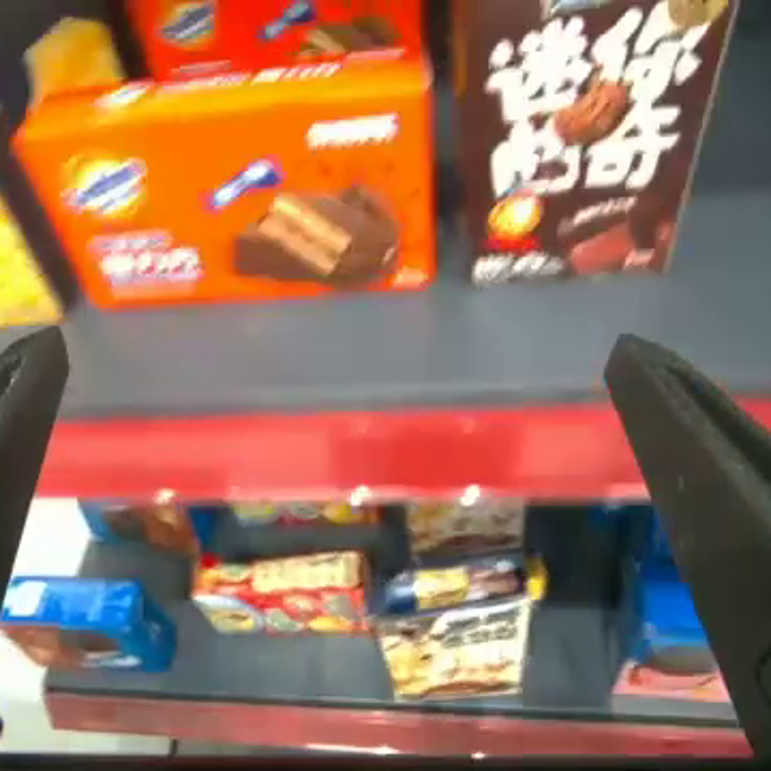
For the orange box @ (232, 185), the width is 0.112 m.
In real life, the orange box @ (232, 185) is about 0.187 m long.
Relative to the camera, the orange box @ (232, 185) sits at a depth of 0.322 m.
